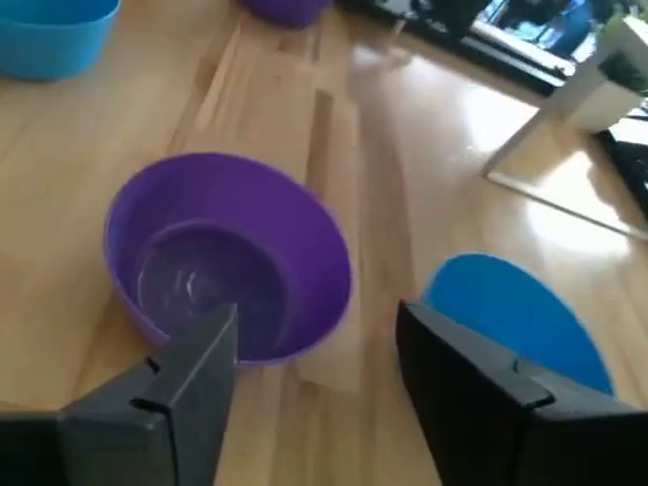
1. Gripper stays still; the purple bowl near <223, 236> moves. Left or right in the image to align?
right
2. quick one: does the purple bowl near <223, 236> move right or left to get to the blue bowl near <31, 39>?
left
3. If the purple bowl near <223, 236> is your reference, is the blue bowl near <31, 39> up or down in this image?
up
